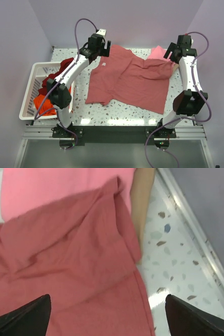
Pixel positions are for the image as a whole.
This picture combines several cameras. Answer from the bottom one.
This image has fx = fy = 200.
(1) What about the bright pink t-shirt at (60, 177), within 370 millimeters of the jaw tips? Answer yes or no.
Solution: yes
